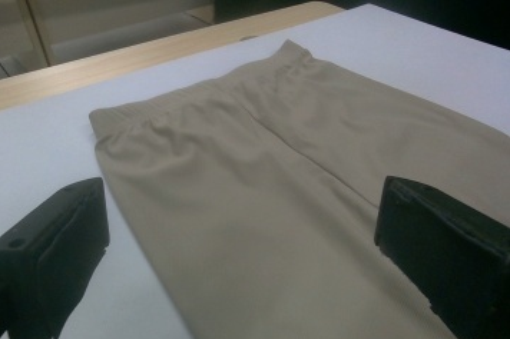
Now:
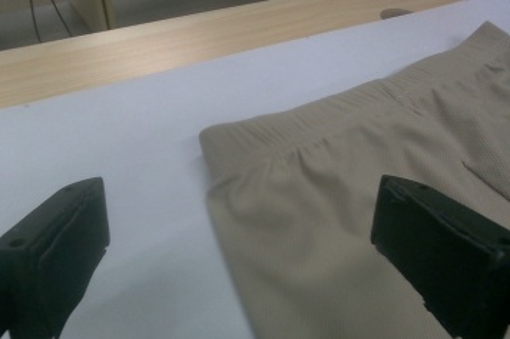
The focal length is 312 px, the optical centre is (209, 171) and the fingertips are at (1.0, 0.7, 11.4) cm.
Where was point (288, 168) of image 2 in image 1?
[142, 128]
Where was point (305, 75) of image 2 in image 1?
[168, 80]
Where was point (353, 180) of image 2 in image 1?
[182, 131]
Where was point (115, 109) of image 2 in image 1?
[40, 113]
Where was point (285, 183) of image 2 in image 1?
[139, 136]
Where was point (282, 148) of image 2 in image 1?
[140, 118]
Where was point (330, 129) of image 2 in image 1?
[171, 106]
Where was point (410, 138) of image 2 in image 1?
[222, 107]
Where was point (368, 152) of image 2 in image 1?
[195, 116]
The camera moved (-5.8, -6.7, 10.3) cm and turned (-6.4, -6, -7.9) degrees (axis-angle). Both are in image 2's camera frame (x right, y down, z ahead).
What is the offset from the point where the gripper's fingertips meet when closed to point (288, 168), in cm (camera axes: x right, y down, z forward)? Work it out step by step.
Same point in image 1: (142, 128)
Lens distortion: small
Corrected for the turn = (142, 128) rotated by (6.4, 6, 7.9) degrees = (183, 86)
Disparity in x = 183 - 288 = -105 px
Pixels from centre = 183 - 209 = -26 px
Depth = (focal length * move right - pixels from centre * move ahead) / disparity = (312 * (-5.8) - (-26) * 10.3) / (-105) = (-1809.6 - (-267.8)) / (-105) = -1541.8 / (-105) = 14.7 cm
Right of the camera = (x - centre x) * depth / focal length = (288 - 209) * 14.7 / 312 = 3.7 cm
Down from the camera = (y - centre y) * depth / focal length = (168 - 171) * 14.7 / 312 = -0.1 cm
From the fingertips = (right, down, depth) - fingertips = (3.7, -0.1, 14.7) - (1.0, 0.7, 11.4) = (2.7, -0.8, 3.3) cm
Between the fingers? no
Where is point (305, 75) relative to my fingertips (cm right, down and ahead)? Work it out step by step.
Same point in image 1: (168, 80)
Lens distortion: small
Corrected for the turn = (168, 80) rotated by (6.4, 6, 7.9) degrees = (216, 39)
Disparity in x = 216 - 305 = -89 px
Pixels from centre = 216 - 209 = 7 px
Depth = (focal length * move right - pixels from centre * move ahead) / disparity = (312 * (-5.8) - 7 * 10.3) / (-89) = (-1809.6 - 72.1) / (-89) = -1881.7 / (-89) = 21.1 cm
Right of the camera ~ 6.6 cm
Down from the camera ~ -6.6 cm
From the fingertips = (right, down, depth) - fingertips = (6.6, -6.6, 21.1) - (1.0, 0.7, 11.4) = (5.6, -7.3, 9.7) cm
Between the fingers? no
